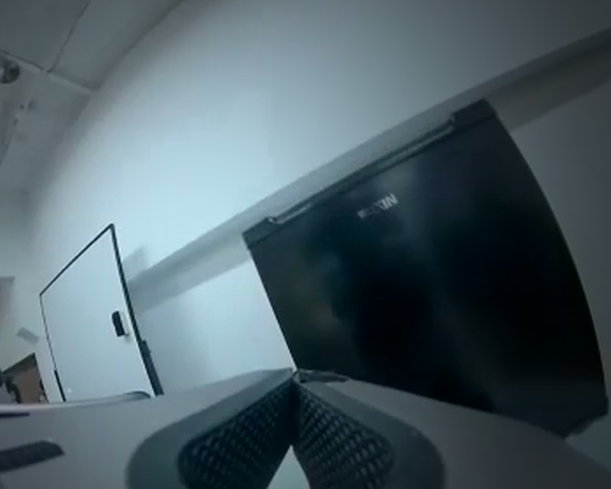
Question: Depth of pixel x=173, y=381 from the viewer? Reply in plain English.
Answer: Around 1273 millimeters.

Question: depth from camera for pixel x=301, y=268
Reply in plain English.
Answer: 361 millimeters or so.

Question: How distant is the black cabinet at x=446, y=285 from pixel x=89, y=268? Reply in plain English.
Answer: Around 1534 millimeters, point to point.

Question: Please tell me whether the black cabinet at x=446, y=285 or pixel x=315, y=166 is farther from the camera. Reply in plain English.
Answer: I'd go with pixel x=315, y=166.

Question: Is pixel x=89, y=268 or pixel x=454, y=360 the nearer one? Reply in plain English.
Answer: Pixel x=454, y=360 is closer to the camera.

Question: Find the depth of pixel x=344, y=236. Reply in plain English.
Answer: Roughly 337 millimeters.

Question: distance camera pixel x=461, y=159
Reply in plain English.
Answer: Around 287 millimeters.

